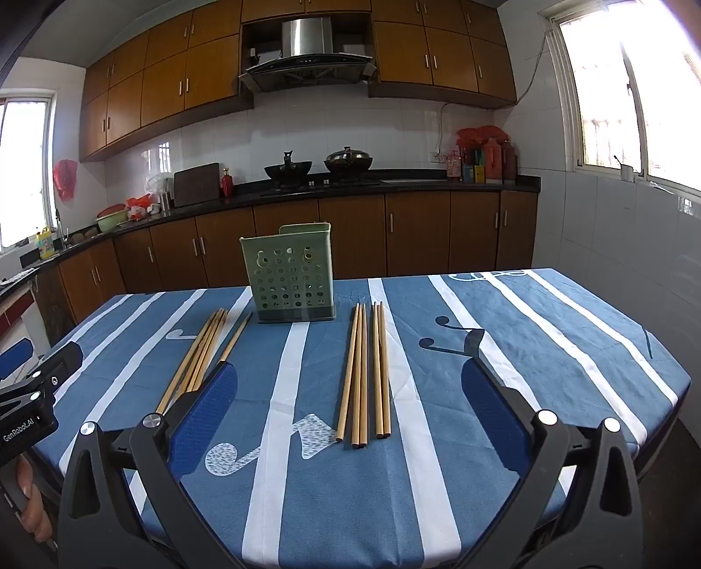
please estimate depth for the spot at pixel [531, 108]
I need it in m. No need to be exact. Tell me briefly.
About 1.3 meters.
Depth of the spot at pixel [303, 456] from the viewer in m? No need to be exact. Tell me briefly.
Roughly 0.2 meters from the viewpoint.
So how far away from us is the spot at pixel [527, 307] in this picture in m? No need to be exact. Answer in a sentence.
That's 0.4 meters.
How far is the spot at pixel [531, 108] located from the spot at pixel [501, 185] in m? No need to be exact. Tell me briefly.
roughly 0.7 meters
Which has more distance from the camera: the spot at pixel [246, 205] or the spot at pixel [418, 487]? Tell me briefly.
Looks like the spot at pixel [246, 205].
how far away is the spot at pixel [246, 205] from the spot at pixel [508, 241]
I need it in m. No need to be exact. Answer in a sentence.
I get 1.7 meters.
If I'm looking through this camera, how far away is the spot at pixel [501, 185] in m? No need to be exact. Tell me briefly.
Estimated at 1.6 meters.
